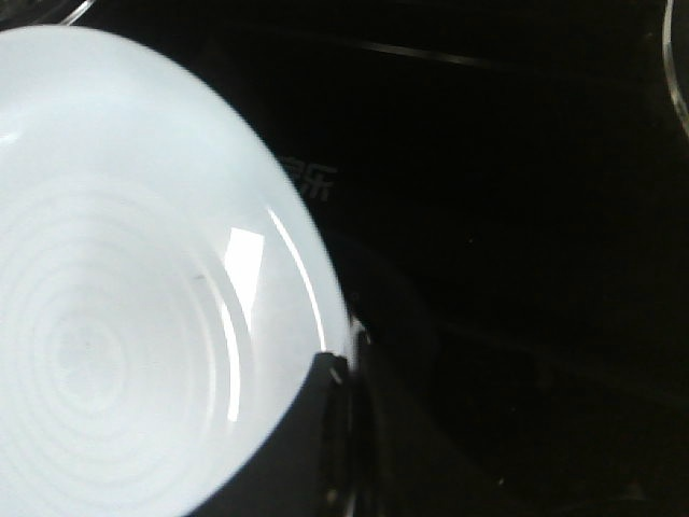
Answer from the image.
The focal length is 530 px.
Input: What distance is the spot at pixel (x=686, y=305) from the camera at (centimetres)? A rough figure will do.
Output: About 18 centimetres.
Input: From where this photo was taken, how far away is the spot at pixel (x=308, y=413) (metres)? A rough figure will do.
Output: About 0.09 metres.
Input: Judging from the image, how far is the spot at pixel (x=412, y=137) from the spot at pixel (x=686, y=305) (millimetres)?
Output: About 113 millimetres.
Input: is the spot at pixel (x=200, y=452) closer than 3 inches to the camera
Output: No.
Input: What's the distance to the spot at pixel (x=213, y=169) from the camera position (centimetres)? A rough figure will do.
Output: About 13 centimetres.
